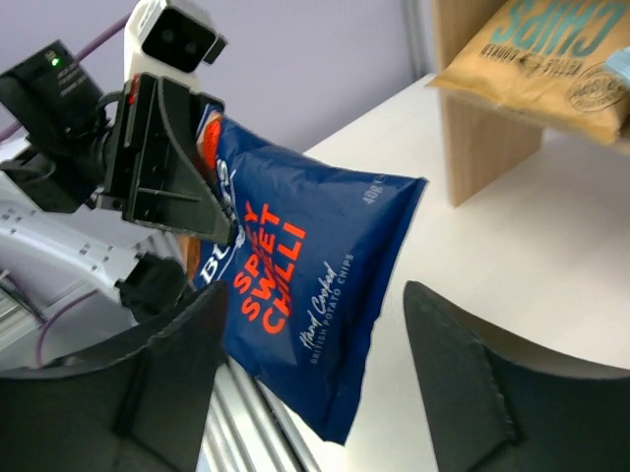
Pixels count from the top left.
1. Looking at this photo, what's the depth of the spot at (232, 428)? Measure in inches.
19.0 inches
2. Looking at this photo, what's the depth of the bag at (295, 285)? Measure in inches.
6.8 inches
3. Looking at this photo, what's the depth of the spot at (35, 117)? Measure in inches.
11.0 inches
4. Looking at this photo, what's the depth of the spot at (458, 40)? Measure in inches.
17.6 inches
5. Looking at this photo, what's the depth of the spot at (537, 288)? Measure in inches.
19.1 inches
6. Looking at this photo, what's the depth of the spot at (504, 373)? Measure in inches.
2.8 inches
